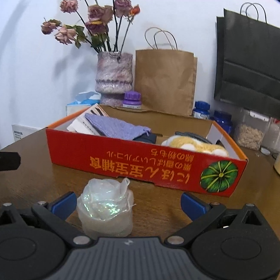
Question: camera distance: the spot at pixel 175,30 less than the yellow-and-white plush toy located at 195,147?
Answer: No.

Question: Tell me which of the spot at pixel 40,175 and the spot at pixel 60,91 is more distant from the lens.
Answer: The spot at pixel 60,91.

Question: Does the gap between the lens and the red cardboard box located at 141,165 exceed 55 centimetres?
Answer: No.

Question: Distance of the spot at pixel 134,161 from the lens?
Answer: 22.4 centimetres.

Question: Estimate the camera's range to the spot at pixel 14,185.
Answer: 18.9 centimetres.

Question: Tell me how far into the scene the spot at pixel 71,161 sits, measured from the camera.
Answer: 24.7 centimetres.

